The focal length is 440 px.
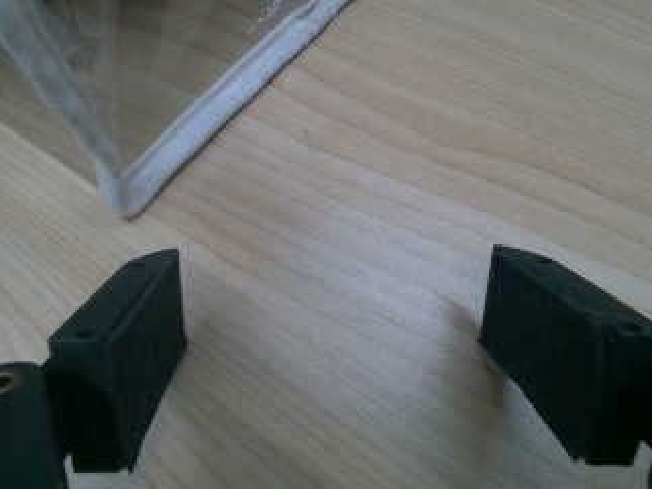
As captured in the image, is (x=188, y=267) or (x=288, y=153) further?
(x=288, y=153)

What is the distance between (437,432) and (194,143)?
10.1 centimetres

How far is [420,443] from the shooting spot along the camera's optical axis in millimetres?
96

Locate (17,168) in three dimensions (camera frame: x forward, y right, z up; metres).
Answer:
(0.125, -0.092, 0.023)

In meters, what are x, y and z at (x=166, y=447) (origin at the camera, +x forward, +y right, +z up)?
(0.092, -0.034, -0.043)

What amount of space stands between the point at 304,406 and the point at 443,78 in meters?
0.117

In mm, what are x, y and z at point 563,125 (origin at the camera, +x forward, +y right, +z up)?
(146, 75, 38)

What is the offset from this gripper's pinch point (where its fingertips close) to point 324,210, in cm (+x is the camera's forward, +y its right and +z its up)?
(1.1, -0.2, 1.6)

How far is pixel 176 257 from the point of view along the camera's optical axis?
0.277 ft

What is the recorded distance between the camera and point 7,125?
133 mm

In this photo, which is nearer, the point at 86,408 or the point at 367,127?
the point at 86,408

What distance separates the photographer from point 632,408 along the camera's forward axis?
6.3 cm

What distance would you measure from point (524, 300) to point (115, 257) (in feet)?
0.315

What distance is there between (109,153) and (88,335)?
0.230 feet

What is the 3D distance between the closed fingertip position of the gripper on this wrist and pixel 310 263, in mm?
7

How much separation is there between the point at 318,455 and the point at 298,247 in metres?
0.050

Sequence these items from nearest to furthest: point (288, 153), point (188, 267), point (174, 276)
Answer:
point (174, 276) → point (188, 267) → point (288, 153)

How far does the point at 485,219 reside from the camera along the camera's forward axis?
0.413ft

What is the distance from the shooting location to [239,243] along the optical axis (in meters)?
0.117

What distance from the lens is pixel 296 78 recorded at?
5.89 inches

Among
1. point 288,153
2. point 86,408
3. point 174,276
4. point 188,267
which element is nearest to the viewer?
point 86,408

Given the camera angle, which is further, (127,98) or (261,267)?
(127,98)

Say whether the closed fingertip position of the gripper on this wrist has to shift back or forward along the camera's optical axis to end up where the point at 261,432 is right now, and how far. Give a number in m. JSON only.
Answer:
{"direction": "back", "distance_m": 0.018}

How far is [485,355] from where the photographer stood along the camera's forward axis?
0.350 ft

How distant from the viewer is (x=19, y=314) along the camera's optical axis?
103 millimetres

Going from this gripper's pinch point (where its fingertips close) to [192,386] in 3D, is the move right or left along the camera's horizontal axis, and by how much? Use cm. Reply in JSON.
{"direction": "left", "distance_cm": 3.2}
